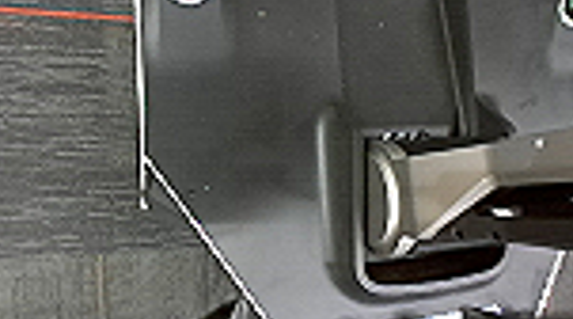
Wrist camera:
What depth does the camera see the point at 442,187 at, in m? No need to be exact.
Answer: ~0.31 meters
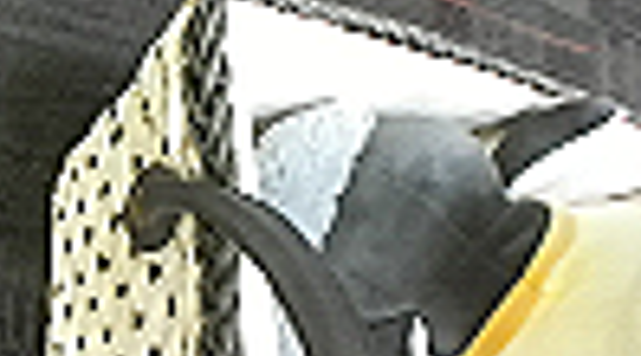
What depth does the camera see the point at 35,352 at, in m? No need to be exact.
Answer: ~0.44 meters
